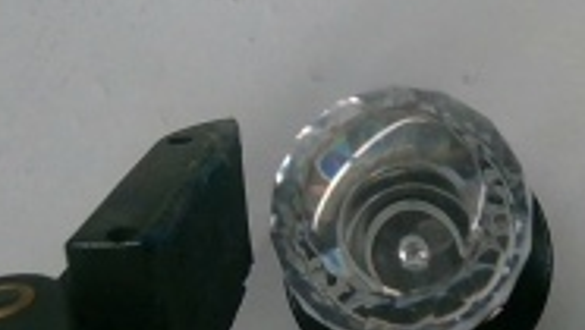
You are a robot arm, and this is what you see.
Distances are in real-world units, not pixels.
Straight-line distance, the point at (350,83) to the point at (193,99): 4cm.
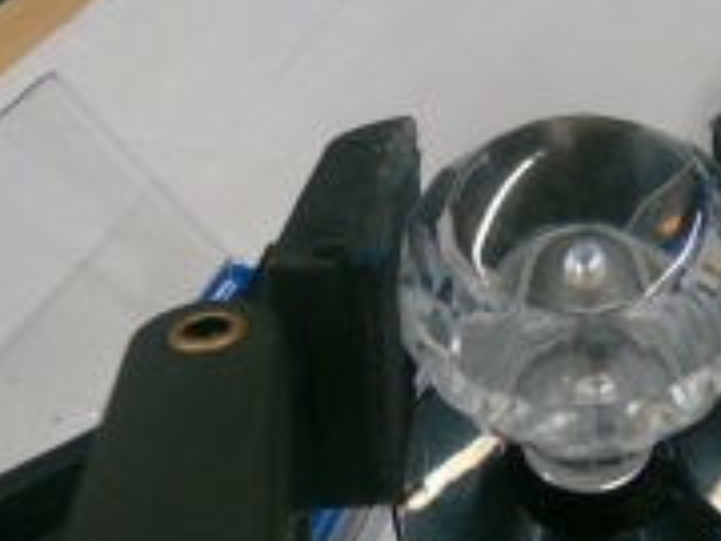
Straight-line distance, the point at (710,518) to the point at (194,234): 26cm.
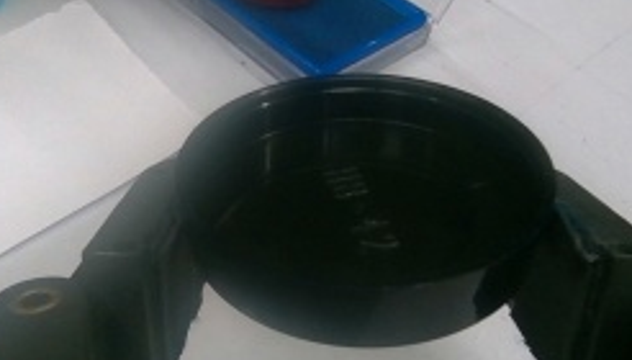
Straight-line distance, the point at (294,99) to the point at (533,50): 23cm.
